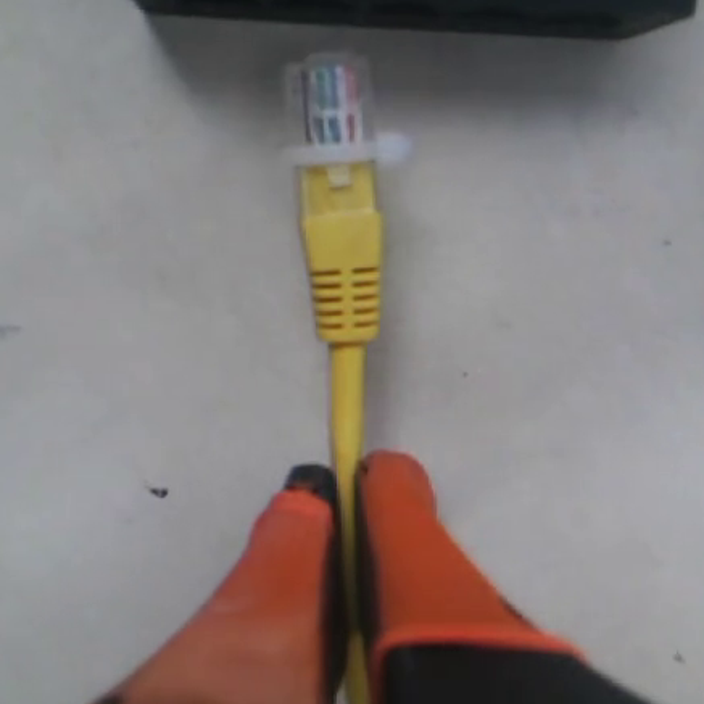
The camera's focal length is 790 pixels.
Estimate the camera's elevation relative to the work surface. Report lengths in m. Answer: 0.139 metres
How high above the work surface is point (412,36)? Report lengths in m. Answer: 0.000 metres
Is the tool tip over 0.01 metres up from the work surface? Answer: yes
